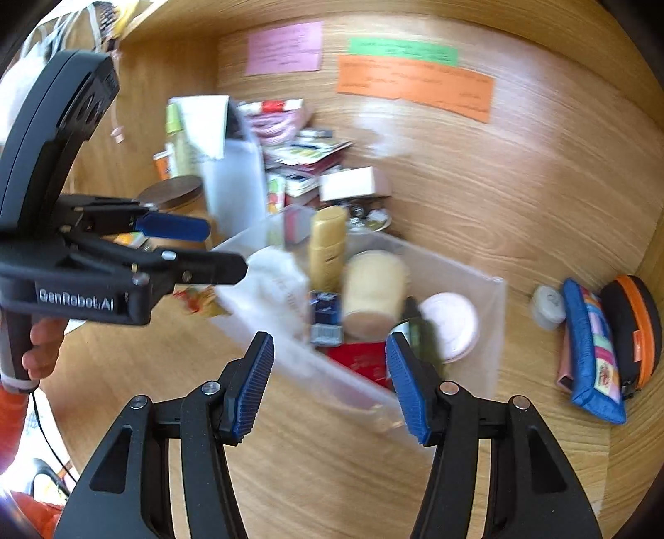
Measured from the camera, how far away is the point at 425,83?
23.5 cm

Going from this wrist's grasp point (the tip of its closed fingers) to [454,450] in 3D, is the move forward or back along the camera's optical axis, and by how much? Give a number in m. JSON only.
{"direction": "back", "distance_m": 0.082}

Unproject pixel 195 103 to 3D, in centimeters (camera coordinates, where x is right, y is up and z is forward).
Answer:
(-16.3, 21.2, 23.1)

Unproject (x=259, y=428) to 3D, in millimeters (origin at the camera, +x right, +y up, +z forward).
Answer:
(-55, -122, 173)

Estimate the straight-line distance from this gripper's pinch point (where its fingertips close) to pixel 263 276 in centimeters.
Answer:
8.5

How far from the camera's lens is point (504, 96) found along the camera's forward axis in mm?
191

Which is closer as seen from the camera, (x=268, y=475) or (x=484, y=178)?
(x=268, y=475)

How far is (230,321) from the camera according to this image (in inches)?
8.07

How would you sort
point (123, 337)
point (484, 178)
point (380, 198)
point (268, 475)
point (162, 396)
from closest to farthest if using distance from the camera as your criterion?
point (268, 475) → point (162, 396) → point (123, 337) → point (484, 178) → point (380, 198)

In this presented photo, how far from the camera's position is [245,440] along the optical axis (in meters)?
0.163

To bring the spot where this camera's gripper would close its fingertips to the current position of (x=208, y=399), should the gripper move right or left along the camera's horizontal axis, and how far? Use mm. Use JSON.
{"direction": "left", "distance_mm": 39}

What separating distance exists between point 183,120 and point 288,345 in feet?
1.111

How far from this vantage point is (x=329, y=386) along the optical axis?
16.5cm

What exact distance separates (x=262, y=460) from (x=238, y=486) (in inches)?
1.17

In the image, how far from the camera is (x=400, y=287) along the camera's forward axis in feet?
0.744

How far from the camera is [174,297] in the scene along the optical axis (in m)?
0.274

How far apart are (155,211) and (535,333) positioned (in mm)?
429

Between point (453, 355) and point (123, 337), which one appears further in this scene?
point (123, 337)

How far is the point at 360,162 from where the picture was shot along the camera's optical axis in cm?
34.6

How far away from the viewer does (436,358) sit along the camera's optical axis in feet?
0.507

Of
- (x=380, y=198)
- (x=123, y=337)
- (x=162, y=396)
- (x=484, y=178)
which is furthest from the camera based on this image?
(x=380, y=198)

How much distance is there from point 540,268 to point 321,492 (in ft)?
1.244

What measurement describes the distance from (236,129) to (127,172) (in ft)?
0.737

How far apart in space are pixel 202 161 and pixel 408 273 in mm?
332

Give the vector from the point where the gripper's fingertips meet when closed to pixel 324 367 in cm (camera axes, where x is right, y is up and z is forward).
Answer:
(-0.3, -1.7, 1.4)

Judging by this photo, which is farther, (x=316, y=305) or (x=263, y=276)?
(x=316, y=305)

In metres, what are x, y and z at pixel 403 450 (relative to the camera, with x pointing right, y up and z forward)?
(0.060, -0.139, 0.161)
